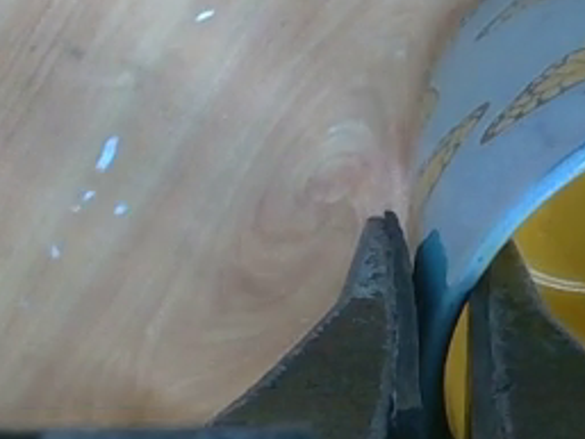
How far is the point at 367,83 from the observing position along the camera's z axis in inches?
8.68

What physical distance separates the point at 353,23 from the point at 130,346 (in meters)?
0.093

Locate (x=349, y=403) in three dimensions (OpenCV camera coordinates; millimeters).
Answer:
(5, 15, 84)

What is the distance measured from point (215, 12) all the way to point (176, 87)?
1.9 centimetres

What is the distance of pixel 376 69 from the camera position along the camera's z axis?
219mm

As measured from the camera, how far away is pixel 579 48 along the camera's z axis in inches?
5.16

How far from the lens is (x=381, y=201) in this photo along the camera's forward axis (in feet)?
0.755

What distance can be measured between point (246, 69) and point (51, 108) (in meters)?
0.043

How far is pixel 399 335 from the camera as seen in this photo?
0.100 m

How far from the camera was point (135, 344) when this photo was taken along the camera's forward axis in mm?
244

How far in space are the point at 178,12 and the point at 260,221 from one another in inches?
2.01

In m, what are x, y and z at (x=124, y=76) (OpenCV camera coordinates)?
(-0.036, -0.032, 0.221)

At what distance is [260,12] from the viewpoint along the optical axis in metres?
0.216

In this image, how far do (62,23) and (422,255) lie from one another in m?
0.122

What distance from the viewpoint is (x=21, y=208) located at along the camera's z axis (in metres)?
0.233

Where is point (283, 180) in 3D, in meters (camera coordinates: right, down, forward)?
(-0.001, -0.009, 0.229)

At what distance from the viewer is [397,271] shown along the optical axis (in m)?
0.120

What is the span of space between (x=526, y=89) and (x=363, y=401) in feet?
0.206
